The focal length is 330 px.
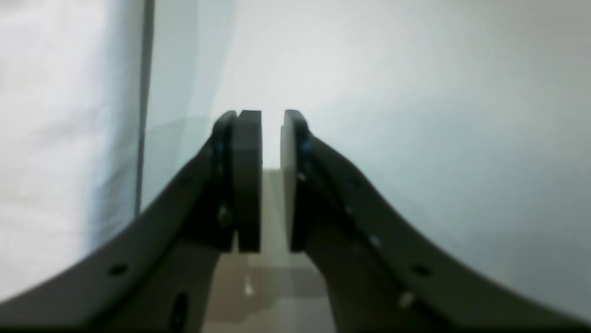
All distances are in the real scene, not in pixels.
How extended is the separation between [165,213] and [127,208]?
72 millimetres

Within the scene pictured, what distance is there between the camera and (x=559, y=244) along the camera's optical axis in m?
0.133

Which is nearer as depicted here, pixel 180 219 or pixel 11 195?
pixel 180 219

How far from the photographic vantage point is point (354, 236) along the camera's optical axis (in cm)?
6.6

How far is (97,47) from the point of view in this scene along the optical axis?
117mm

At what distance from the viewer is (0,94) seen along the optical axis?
12.4 centimetres

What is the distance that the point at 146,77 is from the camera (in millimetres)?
126

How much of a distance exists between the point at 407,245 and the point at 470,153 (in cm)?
8.4

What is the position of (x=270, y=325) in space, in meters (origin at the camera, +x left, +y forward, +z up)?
(0.010, 0.137, -0.064)

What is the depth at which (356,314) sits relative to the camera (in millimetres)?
73

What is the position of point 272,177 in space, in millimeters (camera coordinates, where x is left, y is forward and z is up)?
(9, 127, -4)

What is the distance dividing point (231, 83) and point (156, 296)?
8.7cm

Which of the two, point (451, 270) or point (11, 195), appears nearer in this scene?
point (451, 270)

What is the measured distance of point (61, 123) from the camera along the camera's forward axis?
0.121m

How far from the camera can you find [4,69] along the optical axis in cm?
12.3

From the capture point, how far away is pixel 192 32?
0.124 m

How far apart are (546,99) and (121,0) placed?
163 millimetres

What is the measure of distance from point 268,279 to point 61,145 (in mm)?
94

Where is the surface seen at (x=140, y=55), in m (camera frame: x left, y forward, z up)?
(0.059, 0.124, 0.042)

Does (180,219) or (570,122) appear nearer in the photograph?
(180,219)

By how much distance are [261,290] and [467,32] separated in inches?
5.00
